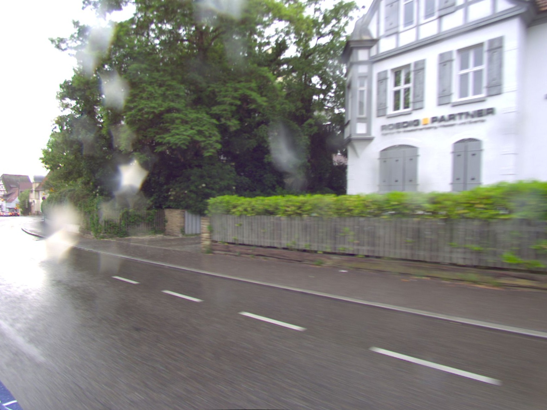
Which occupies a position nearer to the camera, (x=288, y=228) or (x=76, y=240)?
(x=288, y=228)

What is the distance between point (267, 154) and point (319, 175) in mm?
6817

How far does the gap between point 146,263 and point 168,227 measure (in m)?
2.04

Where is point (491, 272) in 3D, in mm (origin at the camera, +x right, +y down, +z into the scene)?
(3636, 1105, 5963)

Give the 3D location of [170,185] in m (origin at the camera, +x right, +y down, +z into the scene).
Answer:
(-5.02, -0.91, 16.21)

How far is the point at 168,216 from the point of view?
16.5 m

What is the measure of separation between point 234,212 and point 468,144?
946cm

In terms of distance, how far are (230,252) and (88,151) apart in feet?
38.3

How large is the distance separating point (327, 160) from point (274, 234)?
15.0 metres

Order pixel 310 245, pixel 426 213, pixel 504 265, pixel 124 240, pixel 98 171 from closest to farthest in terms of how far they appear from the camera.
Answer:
pixel 504 265 → pixel 426 213 → pixel 310 245 → pixel 124 240 → pixel 98 171

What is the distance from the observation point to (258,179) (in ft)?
64.7

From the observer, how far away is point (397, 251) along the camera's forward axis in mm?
6976

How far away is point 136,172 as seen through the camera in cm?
1891

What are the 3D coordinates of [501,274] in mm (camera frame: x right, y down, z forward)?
(3732, 1105, 5868)

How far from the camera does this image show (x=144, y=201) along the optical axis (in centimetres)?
1690

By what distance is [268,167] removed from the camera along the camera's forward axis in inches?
761

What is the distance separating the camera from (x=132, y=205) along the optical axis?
17372 millimetres

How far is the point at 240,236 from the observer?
960 centimetres

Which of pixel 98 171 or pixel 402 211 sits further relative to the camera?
pixel 98 171

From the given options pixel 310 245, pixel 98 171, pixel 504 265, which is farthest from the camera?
pixel 98 171

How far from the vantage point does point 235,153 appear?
20.0 m

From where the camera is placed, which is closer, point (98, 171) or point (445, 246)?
point (445, 246)

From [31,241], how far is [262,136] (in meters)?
13.7
